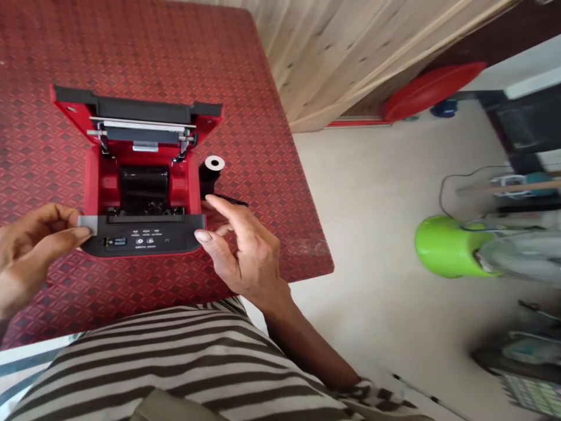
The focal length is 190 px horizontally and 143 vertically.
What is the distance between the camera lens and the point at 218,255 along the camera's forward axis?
0.172 meters

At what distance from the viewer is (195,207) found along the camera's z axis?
191mm

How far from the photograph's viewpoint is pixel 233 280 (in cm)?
18.8

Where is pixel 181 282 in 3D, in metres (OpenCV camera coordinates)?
(-0.131, 0.141, 0.247)

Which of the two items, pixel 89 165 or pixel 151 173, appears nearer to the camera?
pixel 89 165

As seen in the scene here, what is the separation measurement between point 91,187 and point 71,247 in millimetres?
82

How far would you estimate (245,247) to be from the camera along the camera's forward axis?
0.601 ft

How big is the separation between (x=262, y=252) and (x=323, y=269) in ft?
0.829

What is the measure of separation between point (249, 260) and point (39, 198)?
285 millimetres

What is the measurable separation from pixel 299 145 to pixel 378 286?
149.1 cm

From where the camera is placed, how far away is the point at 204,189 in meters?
0.272

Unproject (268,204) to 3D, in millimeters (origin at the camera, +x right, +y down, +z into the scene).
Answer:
(-18, -14, 361)

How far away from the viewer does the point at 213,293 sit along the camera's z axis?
278 millimetres

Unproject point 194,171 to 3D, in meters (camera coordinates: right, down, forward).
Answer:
(-0.088, -0.059, 0.196)

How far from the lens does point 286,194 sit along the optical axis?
1.271 ft

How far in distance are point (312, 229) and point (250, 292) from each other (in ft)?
0.764

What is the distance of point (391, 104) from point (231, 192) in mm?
1944

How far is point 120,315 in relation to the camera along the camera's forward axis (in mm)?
189

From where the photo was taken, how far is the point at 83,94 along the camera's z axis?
3.16 inches
